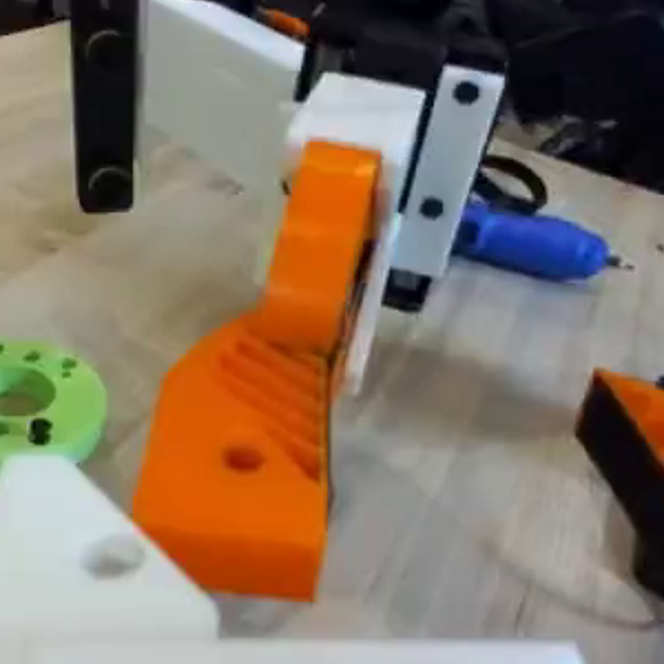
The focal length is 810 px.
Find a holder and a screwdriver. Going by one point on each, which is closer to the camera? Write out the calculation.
Holder: at (65, 578), depth: about 10.9 cm
Screwdriver: at (521, 240), depth: about 61.4 cm
Depths: 10.9 < 61.4
Answer: holder
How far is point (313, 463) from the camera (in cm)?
16.5
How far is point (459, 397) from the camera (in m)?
0.488
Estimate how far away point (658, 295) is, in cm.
65.4
